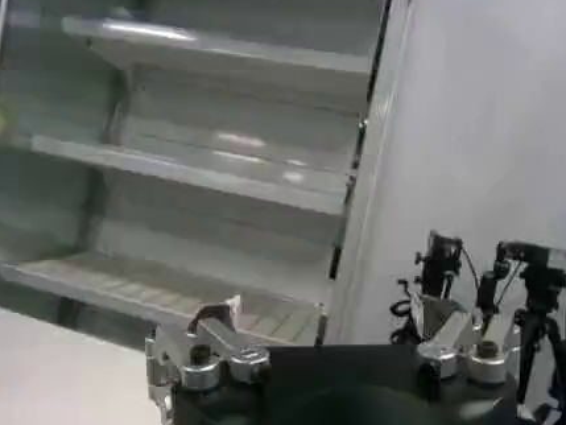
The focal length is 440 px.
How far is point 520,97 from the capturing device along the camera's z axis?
1428 mm

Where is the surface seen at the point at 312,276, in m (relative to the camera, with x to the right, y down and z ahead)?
(0.096, 0.206, 1.404)

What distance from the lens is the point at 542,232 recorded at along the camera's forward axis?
1.42m

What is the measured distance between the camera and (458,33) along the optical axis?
4.794ft

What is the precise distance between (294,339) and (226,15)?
3.677 ft

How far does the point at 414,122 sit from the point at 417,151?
10.2 cm

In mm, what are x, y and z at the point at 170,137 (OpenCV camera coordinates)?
(-387, -259, 1562)

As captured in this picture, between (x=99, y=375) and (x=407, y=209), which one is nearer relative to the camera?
(x=99, y=375)

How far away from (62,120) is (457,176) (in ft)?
4.20

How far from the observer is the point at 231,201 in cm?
148.2

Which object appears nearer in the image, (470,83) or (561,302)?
(561,302)

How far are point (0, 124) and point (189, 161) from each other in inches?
21.31

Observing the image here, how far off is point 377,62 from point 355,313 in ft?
2.90

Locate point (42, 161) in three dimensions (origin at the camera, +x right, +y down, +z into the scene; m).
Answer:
(-0.705, -0.149, 1.345)

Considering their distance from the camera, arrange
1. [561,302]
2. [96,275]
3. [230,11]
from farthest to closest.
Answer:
1. [230,11]
2. [96,275]
3. [561,302]

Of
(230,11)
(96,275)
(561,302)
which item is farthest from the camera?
(230,11)

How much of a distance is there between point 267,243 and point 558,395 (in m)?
0.94

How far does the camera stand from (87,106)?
1464 mm

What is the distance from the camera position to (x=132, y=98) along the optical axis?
5.246ft

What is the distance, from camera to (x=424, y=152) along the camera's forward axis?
148.2cm

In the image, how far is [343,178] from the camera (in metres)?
1.40

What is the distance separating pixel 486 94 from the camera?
4.745ft

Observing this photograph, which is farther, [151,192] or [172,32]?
[151,192]
